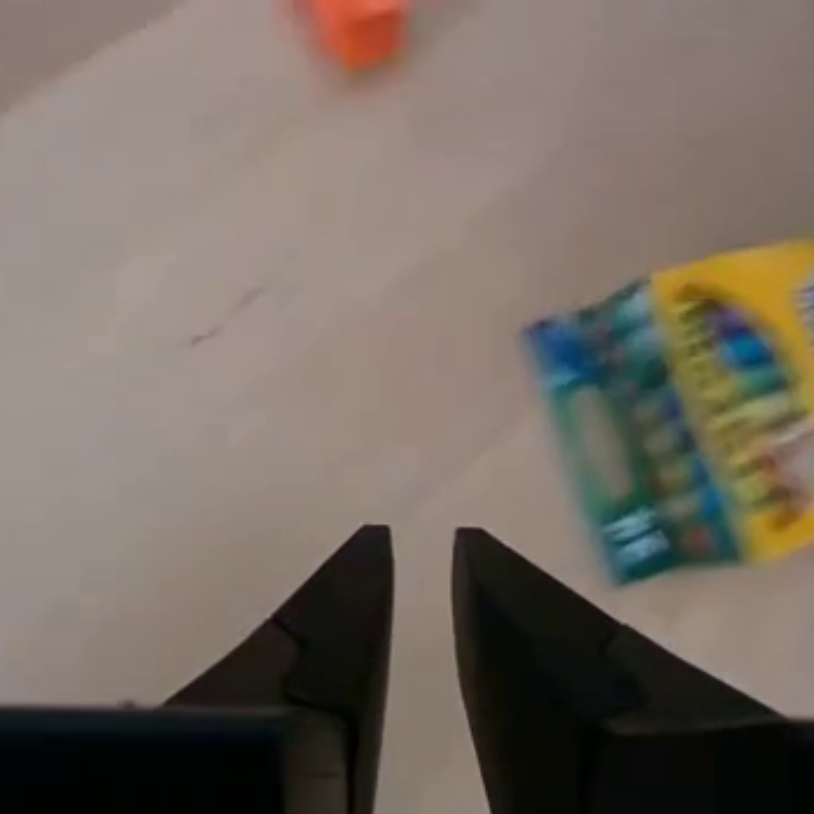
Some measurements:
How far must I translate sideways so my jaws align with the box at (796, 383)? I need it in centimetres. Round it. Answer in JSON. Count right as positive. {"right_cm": 10}
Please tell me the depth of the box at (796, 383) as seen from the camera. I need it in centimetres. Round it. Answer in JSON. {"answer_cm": 18}
